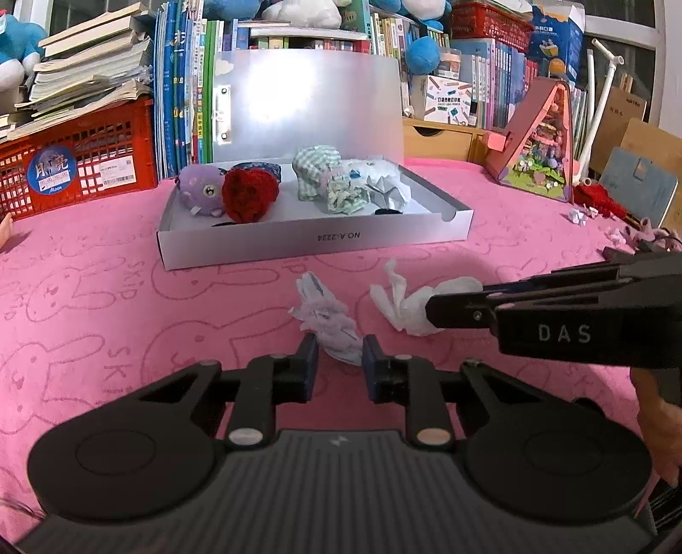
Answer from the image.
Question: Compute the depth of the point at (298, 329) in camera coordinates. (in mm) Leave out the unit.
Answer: 197

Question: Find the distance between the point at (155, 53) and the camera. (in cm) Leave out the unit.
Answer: 32.4

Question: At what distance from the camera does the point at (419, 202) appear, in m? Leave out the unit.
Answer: 0.397

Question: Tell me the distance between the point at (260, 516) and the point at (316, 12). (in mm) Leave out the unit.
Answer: 621

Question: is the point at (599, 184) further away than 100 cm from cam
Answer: No

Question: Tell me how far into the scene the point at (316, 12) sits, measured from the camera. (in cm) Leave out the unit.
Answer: 42.5

